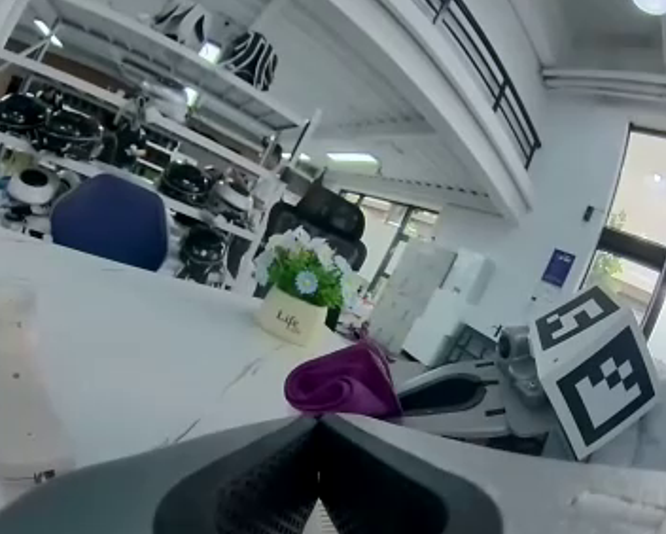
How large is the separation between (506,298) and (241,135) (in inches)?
217.25

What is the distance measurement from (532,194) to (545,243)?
686 mm

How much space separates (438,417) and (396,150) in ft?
14.126

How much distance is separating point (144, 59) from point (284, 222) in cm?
173.2

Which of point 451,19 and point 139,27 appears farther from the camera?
point 451,19

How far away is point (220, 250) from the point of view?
1.903 meters

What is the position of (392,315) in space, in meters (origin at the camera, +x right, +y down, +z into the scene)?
(0.884, 0.715, 4.166)

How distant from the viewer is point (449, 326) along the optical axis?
3.477m

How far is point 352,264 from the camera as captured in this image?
1362 millimetres

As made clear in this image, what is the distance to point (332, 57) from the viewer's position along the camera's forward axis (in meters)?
2.456

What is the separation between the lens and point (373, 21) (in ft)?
5.307

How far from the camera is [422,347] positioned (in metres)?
3.634

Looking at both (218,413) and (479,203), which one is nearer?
(218,413)

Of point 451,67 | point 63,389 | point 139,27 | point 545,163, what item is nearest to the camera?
point 63,389

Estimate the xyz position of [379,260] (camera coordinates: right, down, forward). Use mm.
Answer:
(849, -121, 5204)

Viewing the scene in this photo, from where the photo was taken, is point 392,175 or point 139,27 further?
point 392,175

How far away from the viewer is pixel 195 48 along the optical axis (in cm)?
136.2

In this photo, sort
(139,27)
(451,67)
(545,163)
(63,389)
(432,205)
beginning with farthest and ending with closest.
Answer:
(432,205) > (545,163) > (451,67) > (139,27) > (63,389)

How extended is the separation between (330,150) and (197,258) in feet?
11.219

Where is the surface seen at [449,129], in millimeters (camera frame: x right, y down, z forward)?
(1058, -1239, 2364)

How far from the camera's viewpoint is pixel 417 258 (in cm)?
420.2

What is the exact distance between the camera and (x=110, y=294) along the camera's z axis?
13.47 inches

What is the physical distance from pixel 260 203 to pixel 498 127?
8.087 ft
